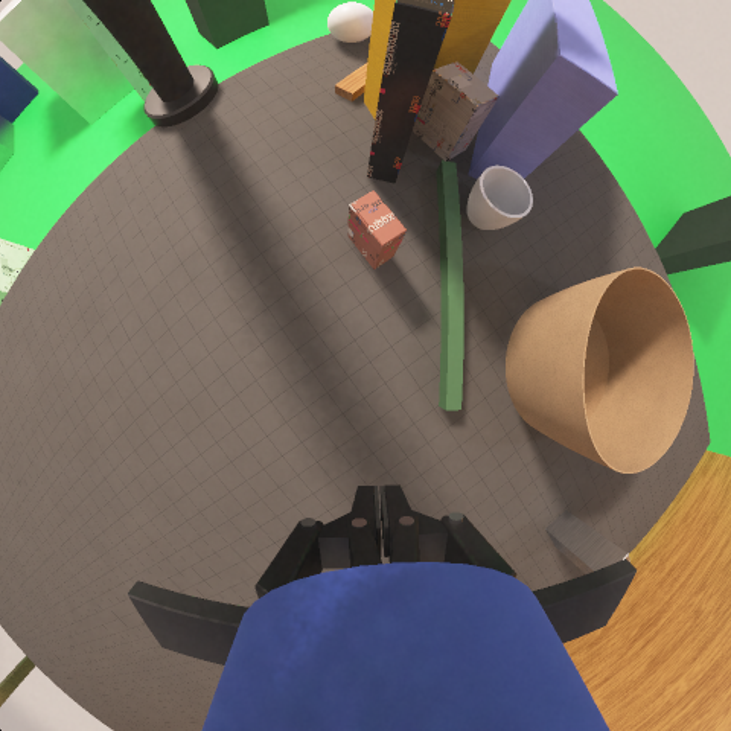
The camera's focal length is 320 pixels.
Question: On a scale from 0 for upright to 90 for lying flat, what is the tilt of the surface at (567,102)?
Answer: 0°

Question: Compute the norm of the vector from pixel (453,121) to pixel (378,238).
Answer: 136 mm

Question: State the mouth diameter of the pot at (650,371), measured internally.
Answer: 147 mm

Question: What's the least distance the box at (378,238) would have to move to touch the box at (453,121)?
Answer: 105 mm

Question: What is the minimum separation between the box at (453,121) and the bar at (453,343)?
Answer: 12 mm

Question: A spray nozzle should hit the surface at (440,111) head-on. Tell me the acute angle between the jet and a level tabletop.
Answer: 0°

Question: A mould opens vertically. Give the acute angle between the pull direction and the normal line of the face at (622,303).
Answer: 87°

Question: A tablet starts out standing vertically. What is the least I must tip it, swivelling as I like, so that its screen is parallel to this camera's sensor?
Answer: 86°

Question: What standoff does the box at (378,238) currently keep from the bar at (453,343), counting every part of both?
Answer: 41 mm

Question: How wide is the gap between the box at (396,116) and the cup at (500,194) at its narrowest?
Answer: 62 mm

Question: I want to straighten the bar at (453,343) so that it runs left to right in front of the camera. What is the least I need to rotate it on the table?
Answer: 89°

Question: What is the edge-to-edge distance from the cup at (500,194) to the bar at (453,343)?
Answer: 9 mm

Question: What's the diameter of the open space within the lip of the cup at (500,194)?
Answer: 44 mm

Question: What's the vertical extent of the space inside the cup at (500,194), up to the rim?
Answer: 44 mm

